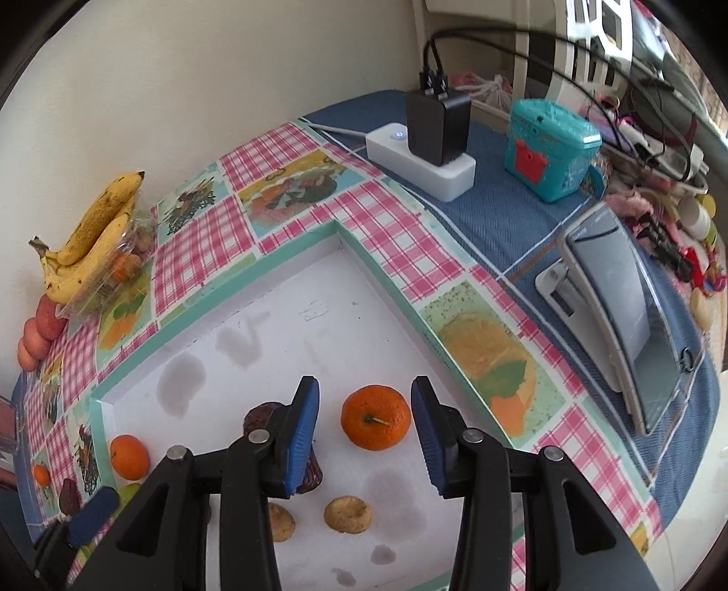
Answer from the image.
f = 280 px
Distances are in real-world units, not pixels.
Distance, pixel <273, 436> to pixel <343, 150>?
312 millimeters
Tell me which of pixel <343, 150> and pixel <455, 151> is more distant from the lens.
Pixel <343, 150>
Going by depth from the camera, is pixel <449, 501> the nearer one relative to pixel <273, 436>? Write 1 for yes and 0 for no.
0
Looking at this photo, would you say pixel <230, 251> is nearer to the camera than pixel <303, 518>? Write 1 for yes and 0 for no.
0
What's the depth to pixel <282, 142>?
320 millimeters
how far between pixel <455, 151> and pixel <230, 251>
217 millimeters
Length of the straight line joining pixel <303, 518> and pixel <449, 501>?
87 millimeters
